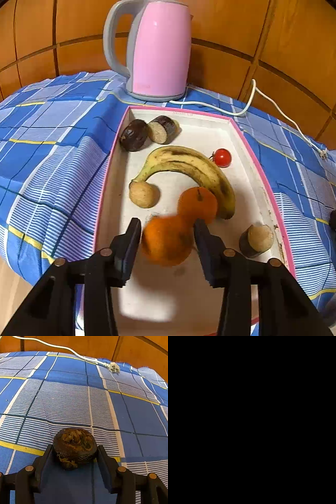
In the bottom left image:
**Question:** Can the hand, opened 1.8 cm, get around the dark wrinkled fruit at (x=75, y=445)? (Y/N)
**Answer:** N

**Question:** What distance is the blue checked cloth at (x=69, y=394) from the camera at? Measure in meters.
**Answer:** approximately 0.197 m

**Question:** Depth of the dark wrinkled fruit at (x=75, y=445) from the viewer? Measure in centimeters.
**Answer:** approximately 10.3 cm

